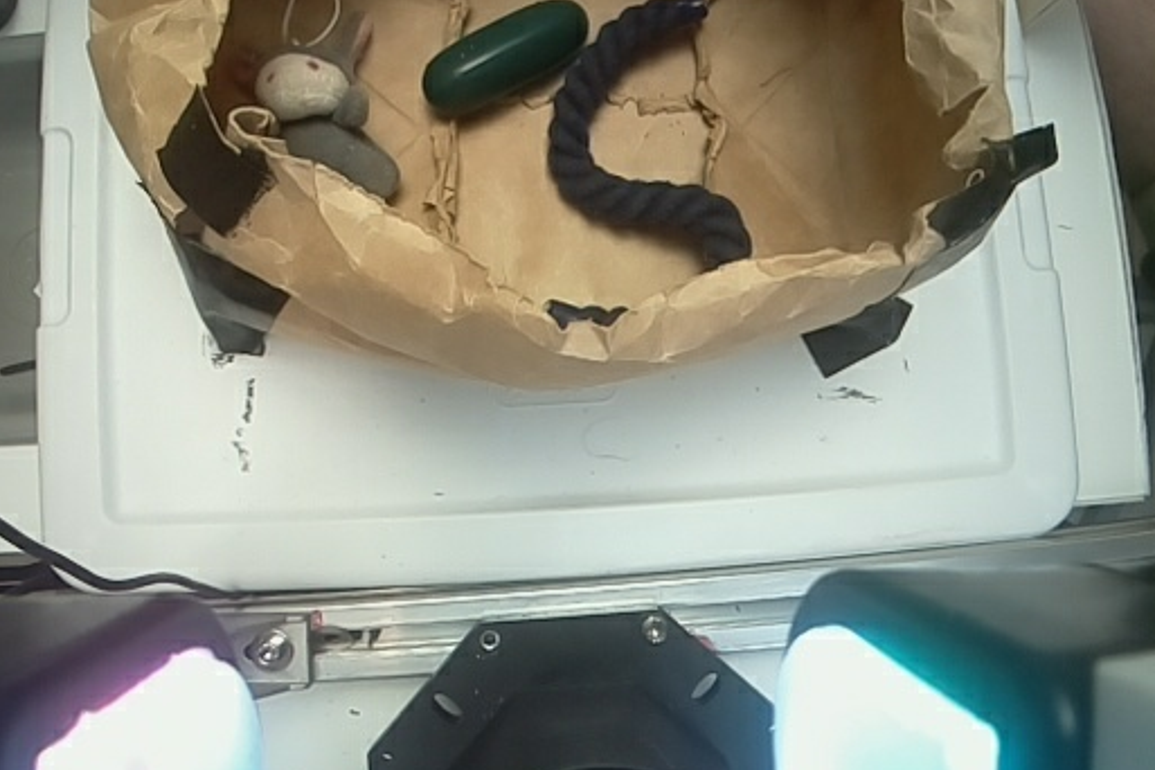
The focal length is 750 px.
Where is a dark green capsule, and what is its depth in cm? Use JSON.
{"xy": [534, 41], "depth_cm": 27.5}
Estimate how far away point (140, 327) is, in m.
0.290
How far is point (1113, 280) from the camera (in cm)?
28.4
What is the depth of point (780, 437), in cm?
28.1
